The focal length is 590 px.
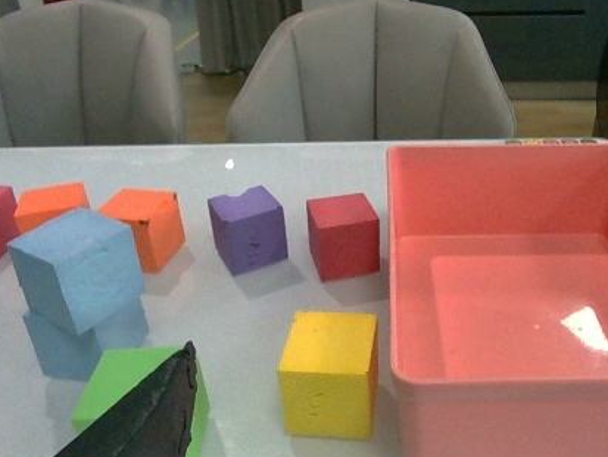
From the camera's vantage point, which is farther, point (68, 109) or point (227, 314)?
point (68, 109)

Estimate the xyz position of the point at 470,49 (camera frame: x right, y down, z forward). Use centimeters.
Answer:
(28.6, -30.9, 98.3)

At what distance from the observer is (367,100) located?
1.067m

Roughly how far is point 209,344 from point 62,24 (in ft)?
2.745

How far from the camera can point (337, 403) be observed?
0.390 m

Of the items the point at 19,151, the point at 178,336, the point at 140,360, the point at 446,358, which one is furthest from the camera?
the point at 19,151

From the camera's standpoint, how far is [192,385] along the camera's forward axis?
0.103 m

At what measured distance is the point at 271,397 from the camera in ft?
1.478

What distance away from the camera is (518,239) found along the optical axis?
0.603m

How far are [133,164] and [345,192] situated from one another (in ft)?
1.056

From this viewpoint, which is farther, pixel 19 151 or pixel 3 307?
pixel 19 151

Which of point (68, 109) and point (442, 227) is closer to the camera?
point (442, 227)

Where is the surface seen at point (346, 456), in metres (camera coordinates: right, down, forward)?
(0.029, 0.155, 0.397)

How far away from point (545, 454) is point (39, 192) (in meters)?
0.547

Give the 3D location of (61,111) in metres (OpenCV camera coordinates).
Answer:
(-0.444, -0.216, 1.128)

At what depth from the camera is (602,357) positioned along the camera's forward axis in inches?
17.60

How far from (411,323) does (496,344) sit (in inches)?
2.96

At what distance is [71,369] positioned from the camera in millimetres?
477

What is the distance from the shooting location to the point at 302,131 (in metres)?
1.068

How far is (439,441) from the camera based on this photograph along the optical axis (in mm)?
330

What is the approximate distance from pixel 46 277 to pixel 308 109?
28.06 inches

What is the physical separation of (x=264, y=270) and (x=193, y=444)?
0.229 metres

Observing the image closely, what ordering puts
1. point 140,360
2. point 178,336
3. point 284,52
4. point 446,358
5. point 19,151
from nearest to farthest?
point 140,360 → point 446,358 → point 178,336 → point 19,151 → point 284,52
